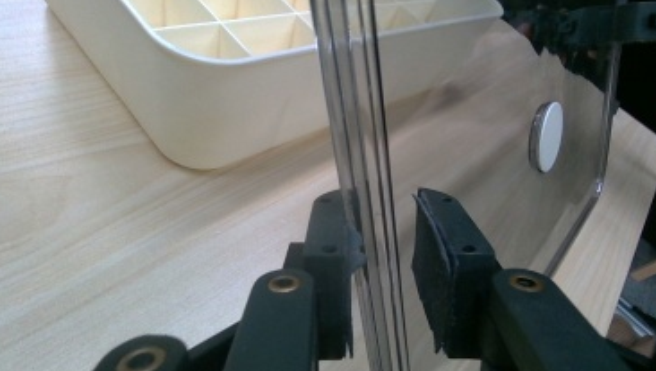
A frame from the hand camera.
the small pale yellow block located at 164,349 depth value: no small pale yellow block visible
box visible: yes
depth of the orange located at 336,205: no orange in view
